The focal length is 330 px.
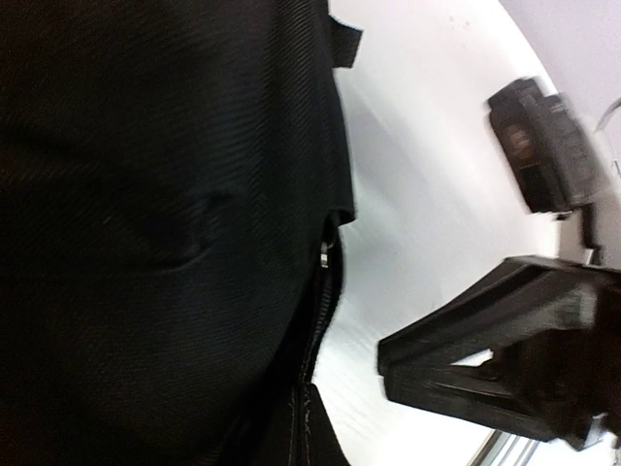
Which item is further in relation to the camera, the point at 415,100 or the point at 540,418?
the point at 415,100

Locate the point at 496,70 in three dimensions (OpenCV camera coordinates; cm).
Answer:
(19.4, -15.7, 26.6)

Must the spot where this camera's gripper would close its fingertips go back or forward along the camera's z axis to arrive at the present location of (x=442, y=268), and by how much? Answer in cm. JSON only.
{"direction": "forward", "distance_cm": 11.0}

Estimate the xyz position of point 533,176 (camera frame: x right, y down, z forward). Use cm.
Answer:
(9.3, -2.0, 11.0)

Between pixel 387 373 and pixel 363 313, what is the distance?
0.076 meters

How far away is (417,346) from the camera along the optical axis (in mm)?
104

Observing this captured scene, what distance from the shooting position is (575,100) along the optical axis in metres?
0.333

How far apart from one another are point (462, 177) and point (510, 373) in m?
0.152

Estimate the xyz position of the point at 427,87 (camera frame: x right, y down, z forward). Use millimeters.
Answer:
(94, -104, 221)

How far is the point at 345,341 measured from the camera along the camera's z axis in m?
0.172

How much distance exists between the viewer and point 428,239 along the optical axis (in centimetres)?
20.2

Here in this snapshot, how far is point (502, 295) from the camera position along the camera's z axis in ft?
0.347

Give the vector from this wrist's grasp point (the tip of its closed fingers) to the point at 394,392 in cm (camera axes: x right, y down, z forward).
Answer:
(3.2, 0.6, 0.9)

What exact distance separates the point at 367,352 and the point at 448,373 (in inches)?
3.01

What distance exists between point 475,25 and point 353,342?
0.327 m

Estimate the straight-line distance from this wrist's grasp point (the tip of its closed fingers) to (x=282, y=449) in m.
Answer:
0.035

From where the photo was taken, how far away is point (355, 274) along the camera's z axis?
0.179 meters

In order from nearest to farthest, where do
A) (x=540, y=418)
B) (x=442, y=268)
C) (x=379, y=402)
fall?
(x=540, y=418), (x=379, y=402), (x=442, y=268)

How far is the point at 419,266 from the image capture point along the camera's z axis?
0.644 feet

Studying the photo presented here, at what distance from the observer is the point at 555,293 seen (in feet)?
0.288

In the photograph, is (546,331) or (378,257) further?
(378,257)

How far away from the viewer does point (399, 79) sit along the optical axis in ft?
0.693

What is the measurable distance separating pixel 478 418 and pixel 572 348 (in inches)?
1.72

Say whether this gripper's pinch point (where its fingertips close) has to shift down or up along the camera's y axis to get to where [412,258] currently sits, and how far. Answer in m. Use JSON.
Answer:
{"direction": "up", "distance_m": 0.032}

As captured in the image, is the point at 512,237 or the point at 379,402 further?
the point at 512,237

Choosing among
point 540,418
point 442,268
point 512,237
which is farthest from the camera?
point 512,237

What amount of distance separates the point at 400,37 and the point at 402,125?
0.081m
